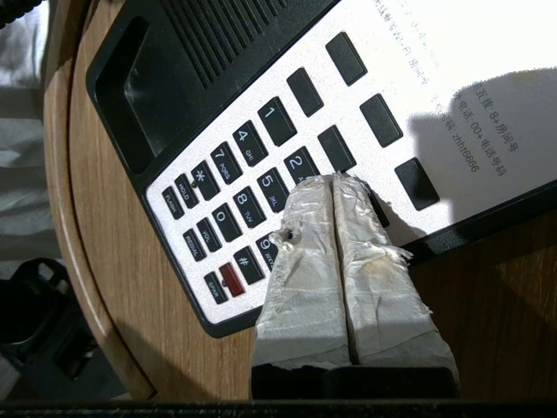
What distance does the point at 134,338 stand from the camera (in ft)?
0.87

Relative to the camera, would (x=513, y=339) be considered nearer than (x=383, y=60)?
No

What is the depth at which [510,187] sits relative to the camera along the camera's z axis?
10.1 cm

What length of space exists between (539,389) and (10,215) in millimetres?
652

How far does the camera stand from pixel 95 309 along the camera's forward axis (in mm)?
273

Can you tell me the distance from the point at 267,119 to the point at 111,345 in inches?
8.47

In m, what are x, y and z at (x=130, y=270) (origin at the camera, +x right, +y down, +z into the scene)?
(-0.097, 0.040, 0.247)

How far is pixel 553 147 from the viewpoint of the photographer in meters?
0.09

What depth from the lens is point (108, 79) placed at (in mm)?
188

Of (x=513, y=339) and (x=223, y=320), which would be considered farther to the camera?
(x=223, y=320)

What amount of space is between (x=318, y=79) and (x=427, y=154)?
0.04 meters

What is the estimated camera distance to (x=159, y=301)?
0.784ft

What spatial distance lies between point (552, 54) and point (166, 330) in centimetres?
24.0

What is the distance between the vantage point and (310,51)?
124mm

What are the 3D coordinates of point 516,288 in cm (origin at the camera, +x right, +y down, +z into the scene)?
(8.7, 2.9, 13.1)

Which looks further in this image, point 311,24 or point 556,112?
point 311,24

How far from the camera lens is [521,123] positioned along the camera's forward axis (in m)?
0.10

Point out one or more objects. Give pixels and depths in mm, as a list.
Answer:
- keys (272,188): 142 mm
